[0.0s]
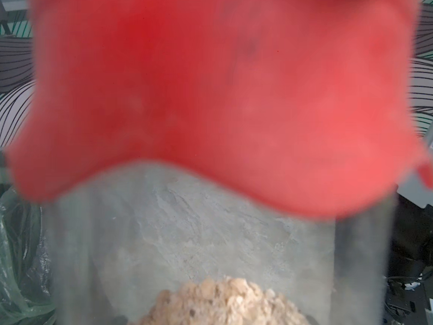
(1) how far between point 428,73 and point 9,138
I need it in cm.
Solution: 91.7 centimetres
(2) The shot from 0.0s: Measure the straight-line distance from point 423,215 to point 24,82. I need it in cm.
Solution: 79.8 centimetres
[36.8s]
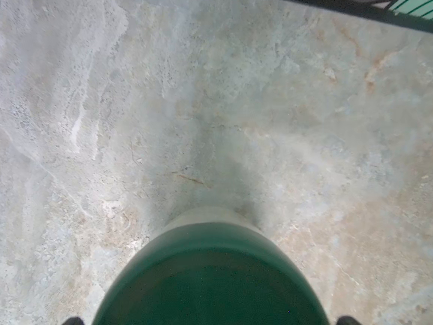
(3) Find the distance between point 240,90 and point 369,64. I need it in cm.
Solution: 9.8 centimetres
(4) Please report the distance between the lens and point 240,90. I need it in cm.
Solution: 19.3 centimetres
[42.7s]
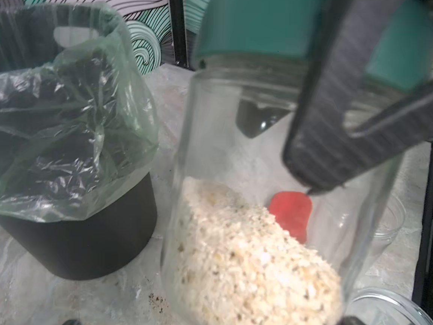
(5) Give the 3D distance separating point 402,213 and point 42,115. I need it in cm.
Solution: 47.6 centimetres
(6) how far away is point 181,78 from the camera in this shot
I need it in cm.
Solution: 72.7 centimetres
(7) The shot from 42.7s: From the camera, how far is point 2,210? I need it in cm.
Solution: 18.2 centimetres
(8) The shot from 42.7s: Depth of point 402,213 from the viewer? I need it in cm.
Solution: 39.6 centimetres
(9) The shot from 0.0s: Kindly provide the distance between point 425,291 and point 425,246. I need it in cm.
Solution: 8.6 centimetres
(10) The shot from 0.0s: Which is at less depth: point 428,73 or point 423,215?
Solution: point 423,215
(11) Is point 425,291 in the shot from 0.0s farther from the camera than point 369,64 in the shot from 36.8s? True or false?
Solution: true
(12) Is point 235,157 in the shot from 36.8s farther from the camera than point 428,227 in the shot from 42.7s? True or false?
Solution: false
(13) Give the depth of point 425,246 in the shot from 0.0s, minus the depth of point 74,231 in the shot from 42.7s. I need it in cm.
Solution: 7.5 centimetres
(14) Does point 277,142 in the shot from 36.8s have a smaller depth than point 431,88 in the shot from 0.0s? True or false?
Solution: true
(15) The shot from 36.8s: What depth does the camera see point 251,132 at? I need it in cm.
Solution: 19.1 centimetres
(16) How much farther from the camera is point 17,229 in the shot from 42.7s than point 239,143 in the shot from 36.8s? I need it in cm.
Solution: 4.0 centimetres
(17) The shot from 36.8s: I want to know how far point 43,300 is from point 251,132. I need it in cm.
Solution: 19.6 centimetres
